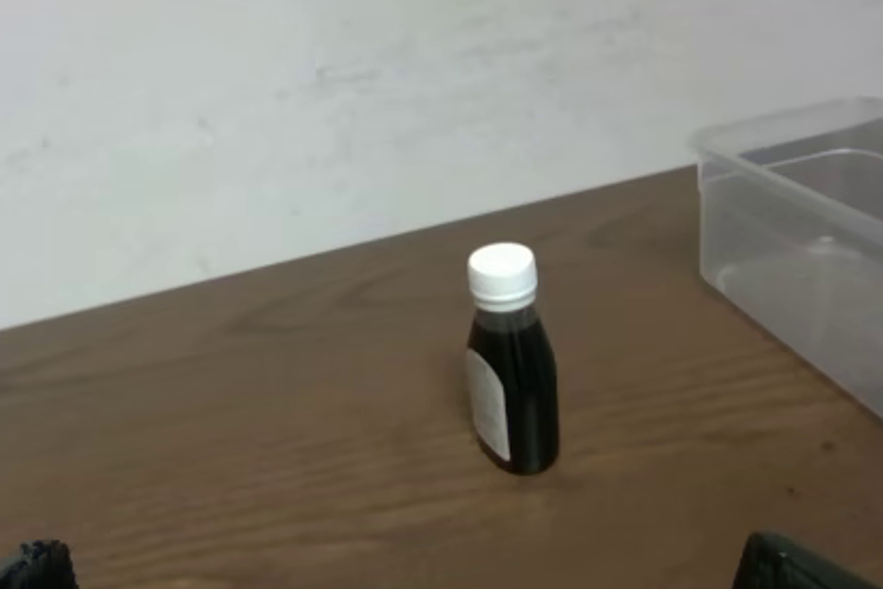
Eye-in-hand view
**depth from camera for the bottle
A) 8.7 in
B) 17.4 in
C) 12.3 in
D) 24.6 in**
C

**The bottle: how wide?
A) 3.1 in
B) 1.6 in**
B

